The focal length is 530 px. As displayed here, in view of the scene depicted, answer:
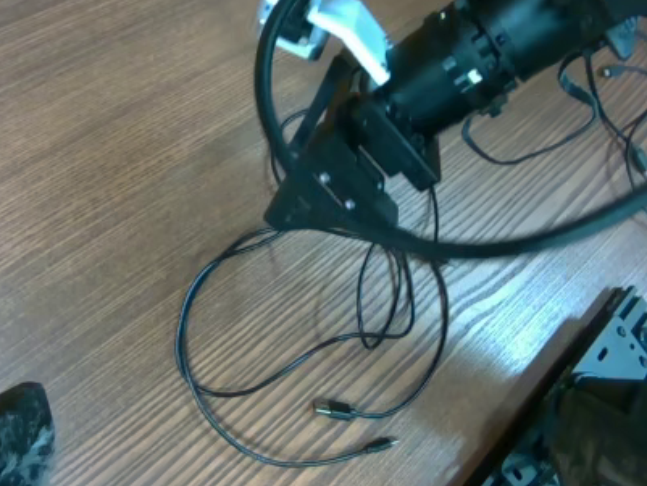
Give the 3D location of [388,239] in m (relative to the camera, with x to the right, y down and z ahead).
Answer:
(0.035, -0.002, 0.286)

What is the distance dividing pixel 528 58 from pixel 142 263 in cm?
28.5

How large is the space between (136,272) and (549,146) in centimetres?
43.5

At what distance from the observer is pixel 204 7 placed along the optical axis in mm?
438

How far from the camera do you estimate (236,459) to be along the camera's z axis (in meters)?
0.379

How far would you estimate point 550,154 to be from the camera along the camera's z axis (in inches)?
21.85

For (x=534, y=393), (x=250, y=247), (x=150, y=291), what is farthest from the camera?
(x=534, y=393)

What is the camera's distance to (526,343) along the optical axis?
1.627 ft

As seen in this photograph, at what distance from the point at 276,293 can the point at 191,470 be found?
141 millimetres

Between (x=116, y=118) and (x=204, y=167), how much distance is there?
75mm

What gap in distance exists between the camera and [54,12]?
15.35 inches

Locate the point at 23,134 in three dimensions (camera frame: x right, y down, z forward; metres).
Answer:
(-0.216, -0.078, 0.366)

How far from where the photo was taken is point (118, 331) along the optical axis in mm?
365

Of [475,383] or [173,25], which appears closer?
[173,25]

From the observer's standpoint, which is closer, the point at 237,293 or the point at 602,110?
the point at 237,293

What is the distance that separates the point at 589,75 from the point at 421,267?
32.1cm

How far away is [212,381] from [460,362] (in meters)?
0.218

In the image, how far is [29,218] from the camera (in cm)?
35.7

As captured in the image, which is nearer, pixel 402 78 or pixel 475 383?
pixel 402 78

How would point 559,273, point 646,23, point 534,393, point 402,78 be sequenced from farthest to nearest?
1. point 646,23
2. point 559,273
3. point 534,393
4. point 402,78

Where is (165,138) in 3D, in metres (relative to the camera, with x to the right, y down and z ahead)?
(-0.124, -0.082, 0.404)

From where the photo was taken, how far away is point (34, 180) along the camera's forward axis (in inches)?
14.30

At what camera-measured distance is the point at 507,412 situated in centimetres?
47.3
